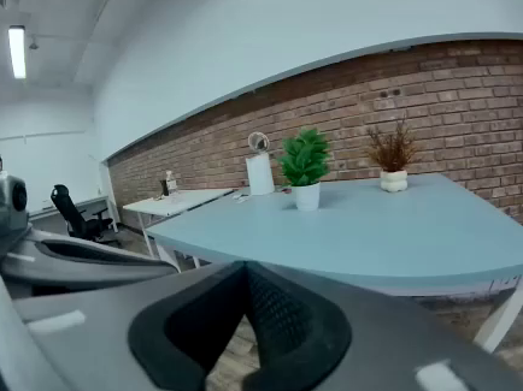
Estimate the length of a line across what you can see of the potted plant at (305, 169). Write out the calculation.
Physical size ≈ 15.1 cm
Edges: (282, 169), (328, 169)
Apparent size = 328 − 282 = 46 px
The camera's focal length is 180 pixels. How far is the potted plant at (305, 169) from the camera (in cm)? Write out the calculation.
Distance = focal length × physical size / apparent size = 180 × 15.1 / 46 = 59.1 cm
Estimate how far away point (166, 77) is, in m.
1.432
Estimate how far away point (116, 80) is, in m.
2.072
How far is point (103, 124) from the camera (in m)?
2.576
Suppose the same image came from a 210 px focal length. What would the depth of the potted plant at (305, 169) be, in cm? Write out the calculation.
Distance = focal length × physical size / apparent size = 210 × 15.1 / 46 = 68.9 cm
